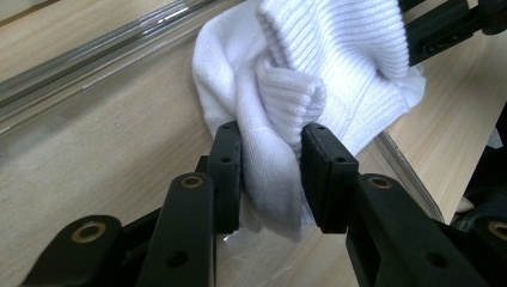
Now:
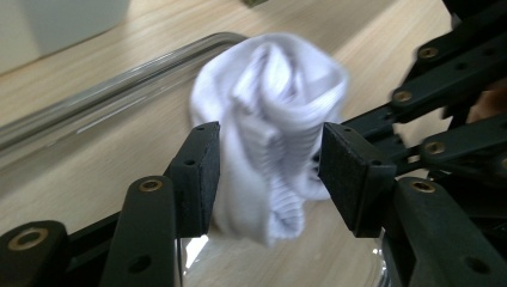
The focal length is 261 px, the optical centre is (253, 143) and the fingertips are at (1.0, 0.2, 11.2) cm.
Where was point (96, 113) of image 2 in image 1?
[100, 67]
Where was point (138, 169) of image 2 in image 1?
[151, 133]
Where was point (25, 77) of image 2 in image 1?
[21, 29]
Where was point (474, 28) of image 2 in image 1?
out of view
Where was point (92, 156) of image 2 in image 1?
[99, 118]
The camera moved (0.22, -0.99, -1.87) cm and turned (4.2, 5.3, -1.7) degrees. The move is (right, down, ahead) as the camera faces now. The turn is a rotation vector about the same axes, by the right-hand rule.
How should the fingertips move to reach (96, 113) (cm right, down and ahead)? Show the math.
Match in image 1: (100, 67)
Lens distortion: small
Without the rotation = (100, 67) rotated by (-4.2, -5.3, 1.7) degrees = (71, 78)
Parallax in y = 78 - 113 = -35 px
Pixels from centre = 78 - 143 = -65 px
Depth = (focal length × move down - pixels from centre × move ahead) / parallax = (261 × (-0.99) - (-65) × (-1.87)) / (-35) = (-258.39 - 121.55) / (-35) = -379.94 / (-35) = 10.9 cm
Right of the camera = (x - centre x) × depth / focal length = (96 - 253) × 10.9 / 261 = -6.6 cm
Down from the camera = (y - centre y) × depth / focal length = (113 - 143) × 10.9 / 261 = -1.3 cm
Offset = (right, down, depth) - fingertips = (-6.6, -1.3, 10.9) - (1.0, 0.2, 11.2) = (-7.6, -1.5, -0.3) cm
Would closing now pinch that exact spot? no
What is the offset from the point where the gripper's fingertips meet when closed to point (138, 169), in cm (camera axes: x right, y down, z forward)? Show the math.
Match in image 1: (151, 133)
Lens distortion: small
Without the rotation = (151, 133) rotated by (-4.2, -5.3, 1.7) degrees = (122, 149)
Parallax in y = 149 - 169 = -20 px
Pixels from centre = 149 - 143 = 6 px
Depth = (focal length × move down - pixels from centre × move ahead) / parallax = (261 × (-0.99) - 6 × (-1.87)) / (-20) = (-258.39 - (-11.22)) / (-20) = -247.17 / (-20) = 12.4 cm
Right of the camera = (x - centre x) × depth / focal length = (138 - 253) × 12.4 / 261 = -5.5 cm
Down from the camera = (y - centre y) × depth / focal length = (169 - 143) × 12.4 / 261 = 1.2 cm
Offset = (right, down, depth) - fingertips = (-5.5, 1.2, 12.4) - (1.0, 0.2, 11.2) = (-6.5, 1.0, 1.2) cm
Would closing now pinch that exact spot? no
